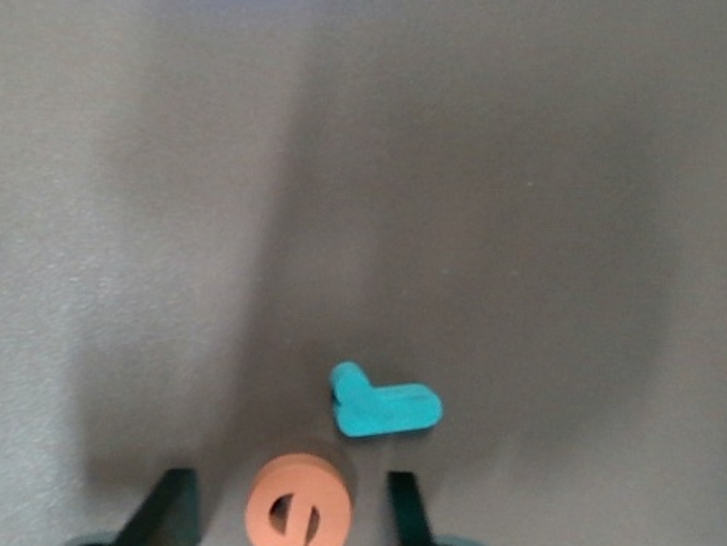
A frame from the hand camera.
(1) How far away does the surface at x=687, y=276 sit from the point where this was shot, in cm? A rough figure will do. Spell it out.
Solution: Seventeen centimetres.
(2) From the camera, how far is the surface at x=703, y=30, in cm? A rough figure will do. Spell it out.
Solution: Sixteen centimetres.
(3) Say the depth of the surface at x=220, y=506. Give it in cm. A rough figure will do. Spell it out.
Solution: Fifteen centimetres.
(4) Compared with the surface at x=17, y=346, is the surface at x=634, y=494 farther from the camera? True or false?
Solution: True.
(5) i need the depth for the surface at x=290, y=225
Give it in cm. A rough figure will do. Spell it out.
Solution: Fifteen centimetres.
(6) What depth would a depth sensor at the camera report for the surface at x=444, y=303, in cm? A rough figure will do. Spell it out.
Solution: Sixteen centimetres.
